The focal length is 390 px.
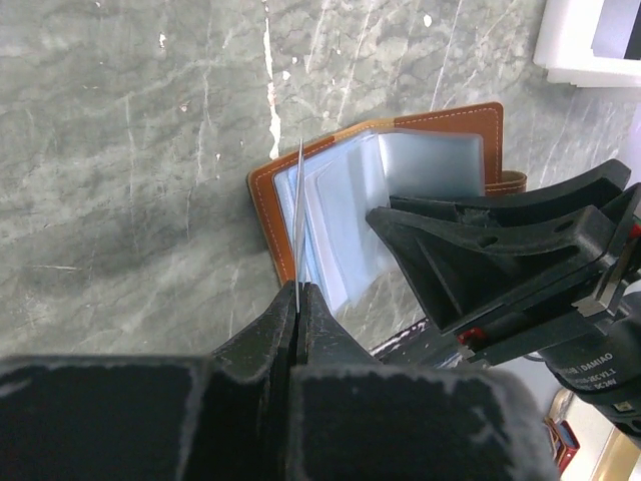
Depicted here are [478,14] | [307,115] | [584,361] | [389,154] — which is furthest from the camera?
[478,14]

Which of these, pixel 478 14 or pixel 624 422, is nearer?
pixel 624 422

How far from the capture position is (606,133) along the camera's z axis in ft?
1.630

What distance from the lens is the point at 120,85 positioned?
0.147m

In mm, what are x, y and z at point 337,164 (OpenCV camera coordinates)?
(9, -42, 211)

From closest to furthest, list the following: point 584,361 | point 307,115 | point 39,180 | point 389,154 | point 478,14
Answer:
point 39,180, point 584,361, point 307,115, point 389,154, point 478,14

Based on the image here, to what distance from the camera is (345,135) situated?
217 millimetres

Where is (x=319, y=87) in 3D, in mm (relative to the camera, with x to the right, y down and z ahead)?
(0, -81, 204)

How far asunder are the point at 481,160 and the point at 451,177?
1.8 cm

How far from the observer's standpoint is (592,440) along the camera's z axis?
30.01 inches

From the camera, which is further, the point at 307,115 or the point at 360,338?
the point at 360,338

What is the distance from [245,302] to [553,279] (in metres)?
0.146

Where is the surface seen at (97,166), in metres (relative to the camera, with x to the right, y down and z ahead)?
(-0.085, -0.029, 0.150)

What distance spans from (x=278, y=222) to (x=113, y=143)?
0.269 ft

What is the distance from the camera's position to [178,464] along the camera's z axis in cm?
2.9

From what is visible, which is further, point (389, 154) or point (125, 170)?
point (389, 154)

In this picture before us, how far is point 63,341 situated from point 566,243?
200 millimetres

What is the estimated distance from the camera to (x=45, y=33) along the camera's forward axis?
0.129m

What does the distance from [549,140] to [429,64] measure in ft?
0.716

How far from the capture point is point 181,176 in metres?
0.172

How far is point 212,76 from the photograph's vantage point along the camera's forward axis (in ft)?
0.550

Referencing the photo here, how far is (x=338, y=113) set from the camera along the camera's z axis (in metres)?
0.216

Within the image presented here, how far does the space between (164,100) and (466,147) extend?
0.149 m
